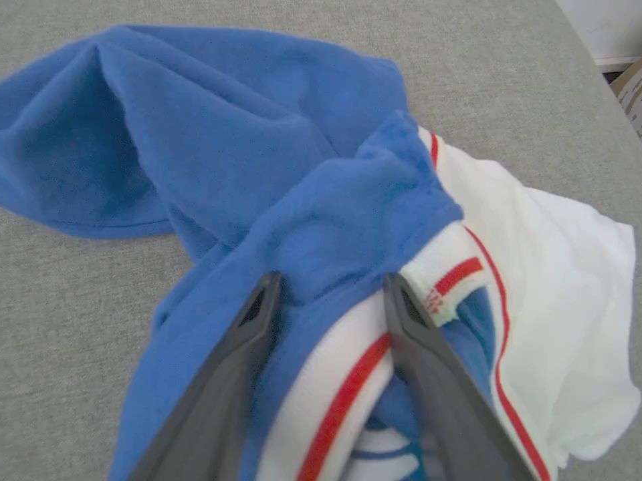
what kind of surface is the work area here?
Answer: Flat grey tabletop
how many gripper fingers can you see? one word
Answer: Two
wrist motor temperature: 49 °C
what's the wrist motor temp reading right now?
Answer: 49 °C
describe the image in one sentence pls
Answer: A gripper is positioned over a crumpled blue and white garment with red stripes, lying on a grey surface.
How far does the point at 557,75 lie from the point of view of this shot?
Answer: The depth of the point at 557,75 is 0.207 m.
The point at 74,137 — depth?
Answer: The point at 74,137 is at a depth of 0.122 m.
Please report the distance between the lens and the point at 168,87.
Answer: Along the camera's viewing axis, the point at 168,87 is 0.118 m out.
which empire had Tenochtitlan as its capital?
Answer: The Aztec Empire
